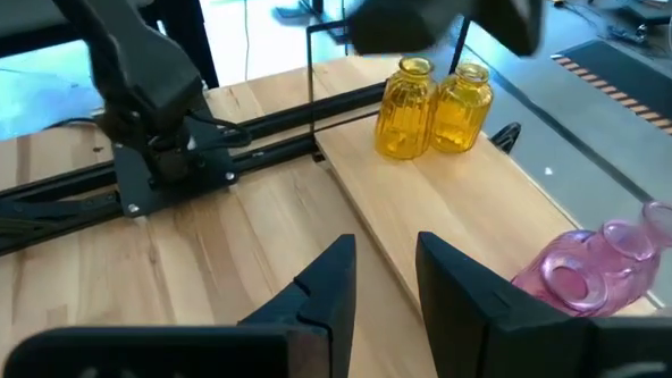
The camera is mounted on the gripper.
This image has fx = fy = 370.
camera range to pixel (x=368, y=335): 0.348 m
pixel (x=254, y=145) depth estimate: 0.492 m
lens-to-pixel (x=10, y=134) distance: 1.617 m
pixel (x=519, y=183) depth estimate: 0.411 m
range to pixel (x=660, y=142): 1.727 m
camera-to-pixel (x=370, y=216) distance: 0.379 m
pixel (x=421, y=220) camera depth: 0.378 m
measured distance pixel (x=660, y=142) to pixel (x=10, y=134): 2.993 m
